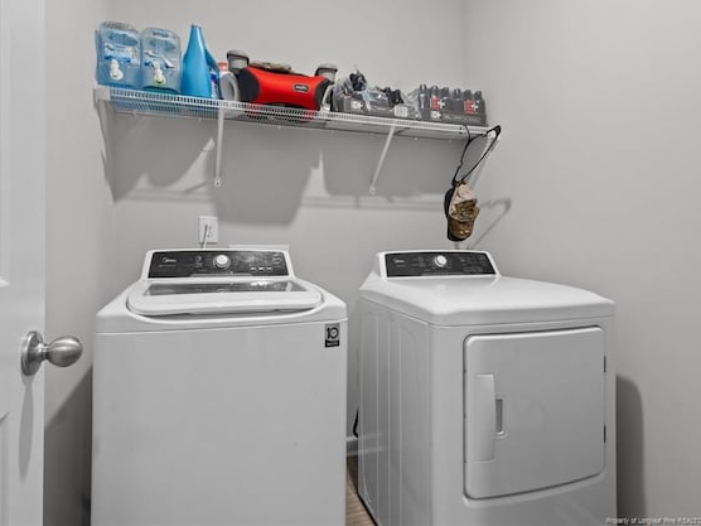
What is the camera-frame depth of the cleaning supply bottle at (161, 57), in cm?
159.0
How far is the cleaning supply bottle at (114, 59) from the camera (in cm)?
151.7
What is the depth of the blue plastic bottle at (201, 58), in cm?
165.7
